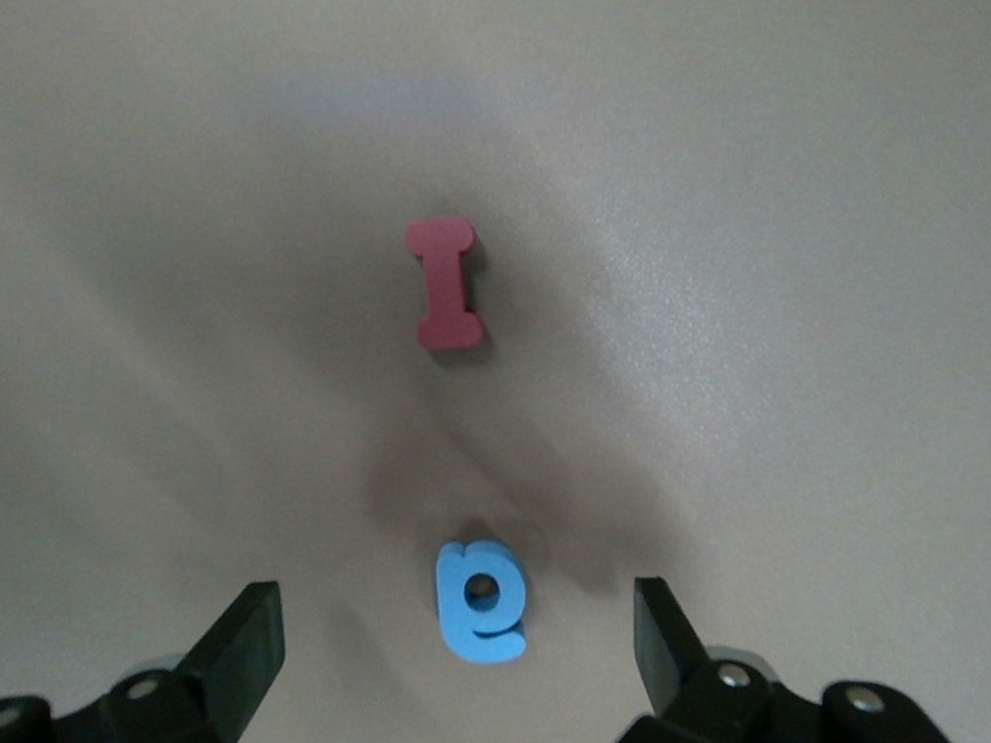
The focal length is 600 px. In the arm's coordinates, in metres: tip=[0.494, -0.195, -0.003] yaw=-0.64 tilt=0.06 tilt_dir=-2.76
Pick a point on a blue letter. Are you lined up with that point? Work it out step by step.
Blue letter: pixel (480, 626)
Where the gripper would land: (459, 591)
Gap right in the image ~ 0.006 m
Gap up in the image ~ -0.007 m
Image right, in the arm's axes = (cos(yaw), sin(yaw)) = (cos(-0.64), sin(-0.64)) = (0.802, -0.597)
Image up, in the arm's axes = (-sin(yaw), cos(yaw)) = (0.597, 0.802)
Move = gap right * image right + gap up * image up = 0.006 * (0.802, -0.597) + (-0.007) * (0.597, 0.802) = (0.001, -0.009) m
Goal = tip + move = (0.494, -0.195) + (0.001, -0.009) = (0.495, -0.204) m
Length of the move = sqrt(0.001**2 + (-0.009)**2) = 0.009 m
Lined up (within 0.02 m)? 0.009 < 0.02, so yes
